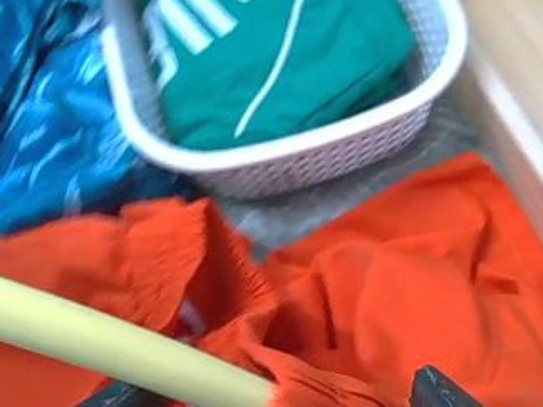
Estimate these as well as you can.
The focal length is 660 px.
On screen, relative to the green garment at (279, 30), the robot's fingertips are lower.
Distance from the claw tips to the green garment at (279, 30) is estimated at 16.0 in.
